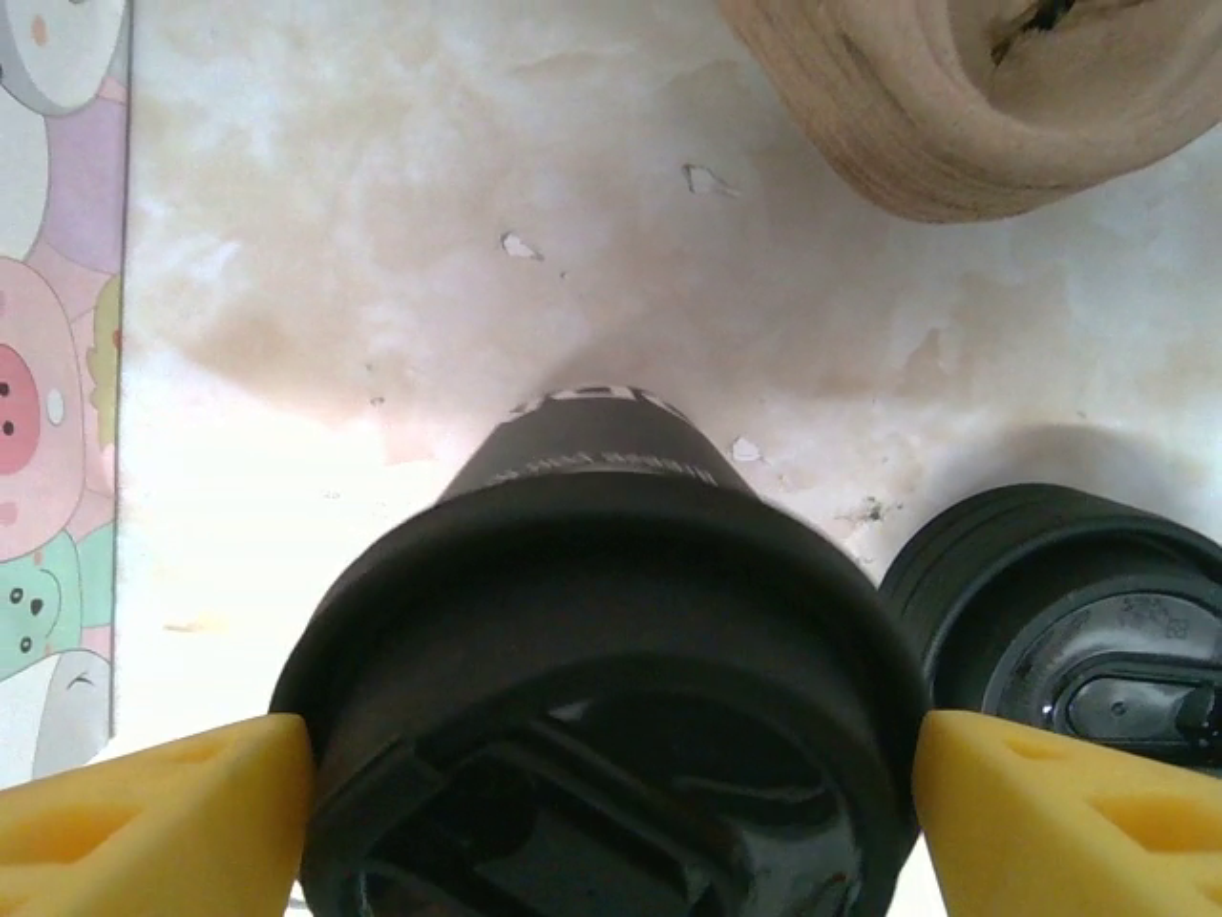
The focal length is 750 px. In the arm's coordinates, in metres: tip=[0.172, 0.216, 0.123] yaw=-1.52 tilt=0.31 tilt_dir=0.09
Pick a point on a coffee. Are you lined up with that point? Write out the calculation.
Coffee: at (594, 575)
Where the gripper would land: (616, 750)
Offset right in the image ~ -0.002 m
Offset up in the image ~ 0.024 m
Image right, in the arm's axes = (cos(yaw), sin(yaw)) = (cos(-1.52), sin(-1.52)) = (0.051, -0.999)
Image up, in the arm's axes = (-sin(yaw), cos(yaw)) = (0.999, 0.051)
Move = offset right * image right + offset up * image up = -0.002 * (0.051, -0.999) + 0.024 * (0.999, 0.051) = (0.024, 0.003) m
Goal = tip + move = (0.172, 0.216) + (0.024, 0.003) = (0.196, 0.219) m
Distance to move = sqrt(0.024**2 + 0.003**2) = 0.024 m
Lined up (within 0.02 m)? 0.024 >= 0.02, so no
